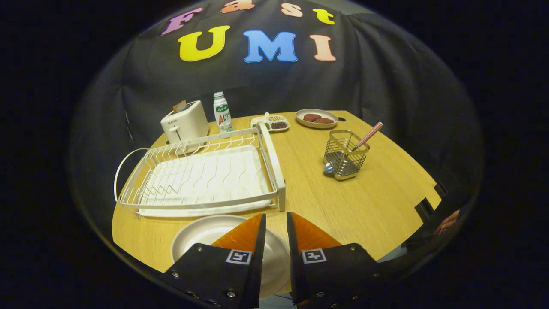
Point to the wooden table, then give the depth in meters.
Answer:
[343, 206], 0.257 meters

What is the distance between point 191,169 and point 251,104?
0.575 meters

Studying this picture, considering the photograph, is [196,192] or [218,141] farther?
[218,141]

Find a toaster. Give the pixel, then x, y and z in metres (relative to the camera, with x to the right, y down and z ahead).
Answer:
(185, 122), at (-0.285, -0.133, 0.351)

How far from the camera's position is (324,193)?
290 mm

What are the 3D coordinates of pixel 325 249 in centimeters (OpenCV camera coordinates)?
(3.0, 6.5, 6.7)

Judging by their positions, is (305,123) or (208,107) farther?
(208,107)

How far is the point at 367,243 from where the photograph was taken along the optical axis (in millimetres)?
175

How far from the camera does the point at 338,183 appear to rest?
309 mm

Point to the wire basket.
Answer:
(345,156)

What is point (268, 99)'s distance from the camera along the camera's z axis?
764 mm

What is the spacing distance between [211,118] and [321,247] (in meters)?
0.837

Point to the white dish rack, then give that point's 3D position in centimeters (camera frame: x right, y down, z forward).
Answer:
[201,176], at (-20.3, 5.0, 33.4)

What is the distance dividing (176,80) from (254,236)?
2.866 feet

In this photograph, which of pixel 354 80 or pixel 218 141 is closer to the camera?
pixel 218 141

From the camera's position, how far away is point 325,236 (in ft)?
0.301

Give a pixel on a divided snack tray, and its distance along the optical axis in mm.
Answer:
[273,123], 571 mm

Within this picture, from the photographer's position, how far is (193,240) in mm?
178

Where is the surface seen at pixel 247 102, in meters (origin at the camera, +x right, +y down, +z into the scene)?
(-0.178, -0.380, 0.739)

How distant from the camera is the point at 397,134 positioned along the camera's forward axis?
72.6cm

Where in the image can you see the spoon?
(367, 134)

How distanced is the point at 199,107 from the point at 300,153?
0.424 meters

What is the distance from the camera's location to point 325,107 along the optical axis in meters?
0.890
